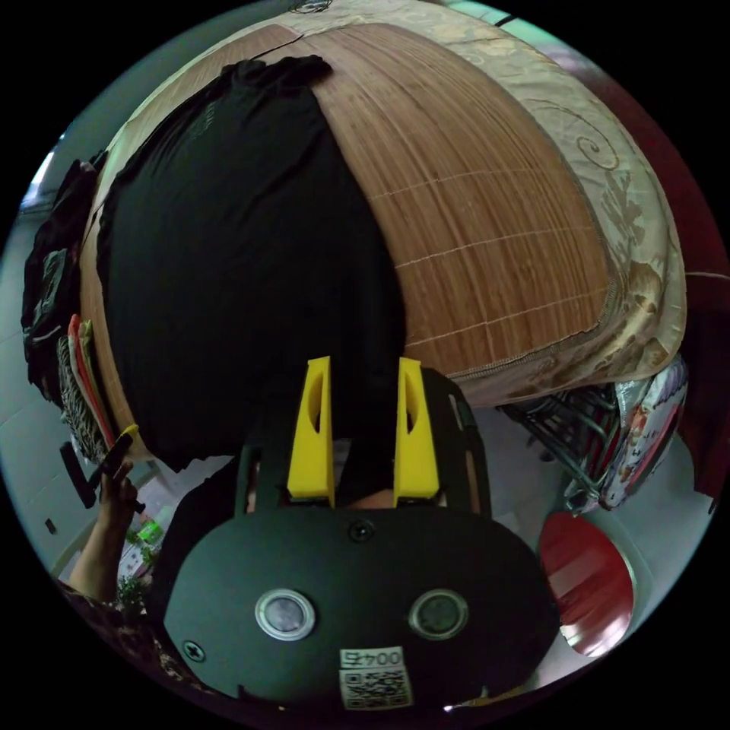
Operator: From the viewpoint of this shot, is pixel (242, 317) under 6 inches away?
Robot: no
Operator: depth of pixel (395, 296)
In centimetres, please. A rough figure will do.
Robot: I'd say 22 centimetres.
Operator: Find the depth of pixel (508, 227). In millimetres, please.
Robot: Estimated at 175 millimetres.
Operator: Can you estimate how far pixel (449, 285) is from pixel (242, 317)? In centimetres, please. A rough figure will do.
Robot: Straight line: 24 centimetres.
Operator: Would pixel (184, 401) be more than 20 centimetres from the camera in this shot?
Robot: yes
